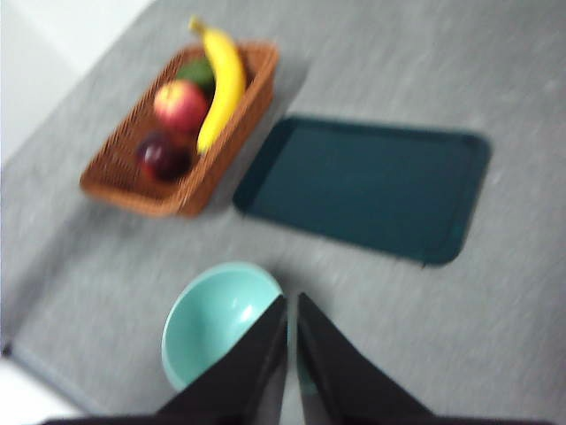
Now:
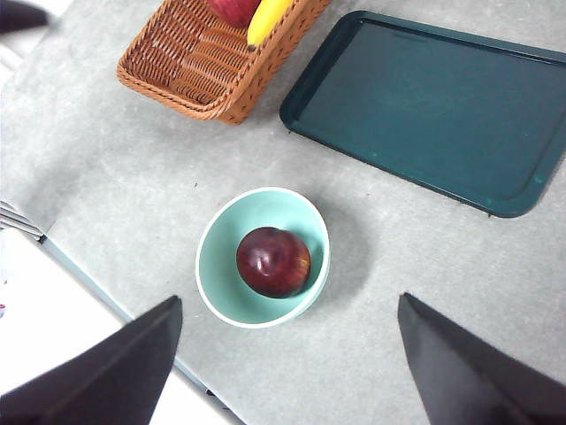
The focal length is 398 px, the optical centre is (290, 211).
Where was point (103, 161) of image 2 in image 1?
[67, 266]
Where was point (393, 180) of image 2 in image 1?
[339, 247]
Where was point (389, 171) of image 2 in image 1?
[334, 239]
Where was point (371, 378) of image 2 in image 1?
out of view
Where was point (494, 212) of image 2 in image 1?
[427, 262]
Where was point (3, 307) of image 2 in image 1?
out of view
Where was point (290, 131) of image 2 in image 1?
[244, 216]
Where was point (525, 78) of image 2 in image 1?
[431, 152]
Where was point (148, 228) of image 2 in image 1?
[113, 325]
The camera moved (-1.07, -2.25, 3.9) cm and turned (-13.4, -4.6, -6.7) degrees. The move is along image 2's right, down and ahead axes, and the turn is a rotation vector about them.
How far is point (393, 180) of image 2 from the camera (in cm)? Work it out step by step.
In image 1: (339, 247)
Lens distortion: small
Corrected for the turn = (339, 247) rotated by (13.4, 4.6, 6.7) degrees = (373, 161)
Disparity in x = 373 − 393 = -20 px
Pixels from centre = 373 − 290 = 83 px
Depth = (focal length × move right − pixels from centre × move ahead) ÷ disparity = (398 × (-1.07) − 83 × 3.9) ÷ (-20) = (-425.86 − 323.7) ÷ (-20) = -749.56 ÷ (-20) = 37.5 cm
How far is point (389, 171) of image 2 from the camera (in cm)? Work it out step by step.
In image 1: (334, 239)
Lens distortion: small
Corrected for the turn = (334, 239) rotated by (13.4, 4.6, 6.7) degrees = (369, 152)
Disparity in x = 369 − 389 = -20 px
Pixels from centre = 369 − 290 = 79 px
Depth = (focal length × move right − pixels from centre × move ahead) ÷ disparity = (398 × (-1.07) − 79 × 3.9) ÷ (-20) = (-425.86 − 308.1) ÷ (-20) = -733.96 ÷ (-20) = 36.7 cm
